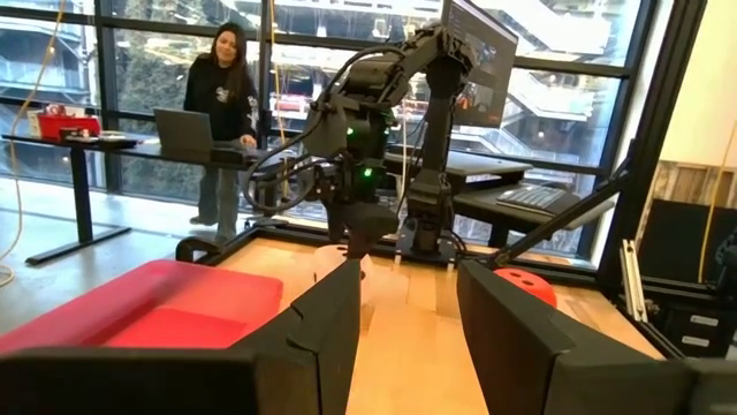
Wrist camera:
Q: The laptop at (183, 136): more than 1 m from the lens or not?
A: Yep
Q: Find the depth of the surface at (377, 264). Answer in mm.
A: The camera is 667 mm from the surface at (377, 264).
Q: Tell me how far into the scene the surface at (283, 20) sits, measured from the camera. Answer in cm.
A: It's about 252.7 cm away.
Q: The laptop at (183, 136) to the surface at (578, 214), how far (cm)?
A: Looks like 173.2 cm.
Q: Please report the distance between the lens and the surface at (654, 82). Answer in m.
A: That's 0.607 m.
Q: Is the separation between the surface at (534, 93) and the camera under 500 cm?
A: Yep
